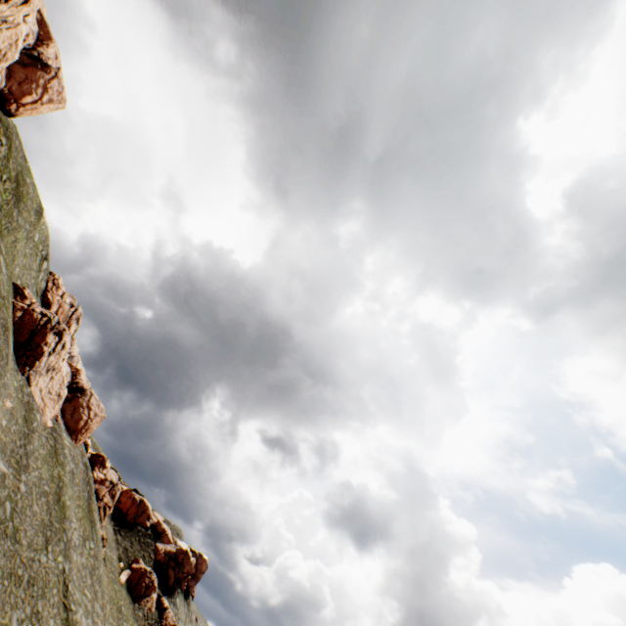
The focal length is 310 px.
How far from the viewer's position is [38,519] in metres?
30.7

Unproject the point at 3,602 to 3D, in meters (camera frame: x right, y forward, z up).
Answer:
(-22.89, 23.14, -21.37)

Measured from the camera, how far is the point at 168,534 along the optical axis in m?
65.1

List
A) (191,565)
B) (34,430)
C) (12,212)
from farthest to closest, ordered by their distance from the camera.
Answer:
(191,565) → (12,212) → (34,430)

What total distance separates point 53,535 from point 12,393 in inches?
598

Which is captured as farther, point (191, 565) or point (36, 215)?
point (191, 565)

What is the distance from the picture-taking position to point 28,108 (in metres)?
43.6

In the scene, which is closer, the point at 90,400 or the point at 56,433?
the point at 56,433

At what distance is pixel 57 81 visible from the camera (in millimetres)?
44562

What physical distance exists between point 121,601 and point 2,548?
3115 centimetres

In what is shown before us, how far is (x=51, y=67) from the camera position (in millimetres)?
43156

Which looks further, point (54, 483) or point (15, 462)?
point (54, 483)

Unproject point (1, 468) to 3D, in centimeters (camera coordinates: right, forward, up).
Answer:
(-2806, 2819, -1396)

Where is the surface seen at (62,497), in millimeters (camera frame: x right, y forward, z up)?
(-29257, 36500, -21501)

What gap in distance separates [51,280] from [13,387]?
33322 mm

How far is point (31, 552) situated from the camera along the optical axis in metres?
28.2

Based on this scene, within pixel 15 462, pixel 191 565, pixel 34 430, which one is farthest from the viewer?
pixel 191 565

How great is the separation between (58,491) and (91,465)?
760 inches

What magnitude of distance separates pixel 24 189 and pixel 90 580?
52912 mm

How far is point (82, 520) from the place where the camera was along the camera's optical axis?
39656mm

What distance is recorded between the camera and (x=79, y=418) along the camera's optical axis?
47.5 meters

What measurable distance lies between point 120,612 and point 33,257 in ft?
181

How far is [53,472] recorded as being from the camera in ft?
120
